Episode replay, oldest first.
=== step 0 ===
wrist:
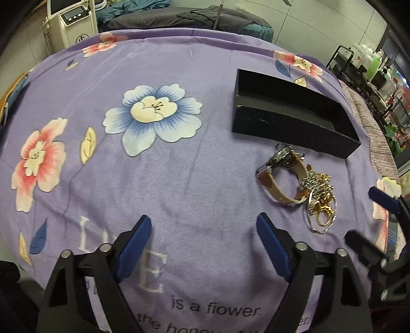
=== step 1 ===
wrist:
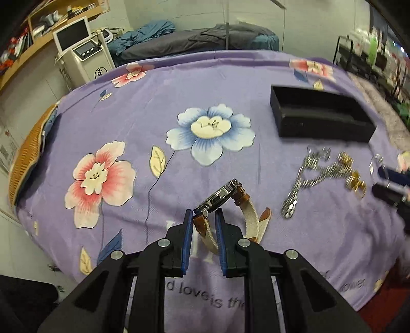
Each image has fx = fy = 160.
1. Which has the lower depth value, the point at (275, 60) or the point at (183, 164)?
I'd say the point at (183, 164).
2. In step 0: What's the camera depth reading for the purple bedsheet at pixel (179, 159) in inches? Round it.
About 6 inches.
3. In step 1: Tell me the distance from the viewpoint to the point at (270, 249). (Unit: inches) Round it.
Its depth is about 5 inches.
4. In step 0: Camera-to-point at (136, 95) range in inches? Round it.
Close to 8 inches.
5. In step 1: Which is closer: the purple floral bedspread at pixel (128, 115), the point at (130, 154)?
The point at (130, 154) is in front.
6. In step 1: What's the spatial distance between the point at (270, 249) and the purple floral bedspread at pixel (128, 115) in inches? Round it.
Approximately 14 inches.
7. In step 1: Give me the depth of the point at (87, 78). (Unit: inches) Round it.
Maybe 33 inches.
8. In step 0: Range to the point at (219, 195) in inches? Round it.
6 inches from the camera.
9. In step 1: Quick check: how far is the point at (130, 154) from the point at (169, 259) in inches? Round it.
Best guess: 8 inches.
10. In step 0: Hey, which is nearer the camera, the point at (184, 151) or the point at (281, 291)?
Going with the point at (281, 291).
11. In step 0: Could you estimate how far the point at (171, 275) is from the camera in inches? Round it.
Roughly 4 inches.
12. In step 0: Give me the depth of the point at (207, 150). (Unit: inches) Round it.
7 inches from the camera.
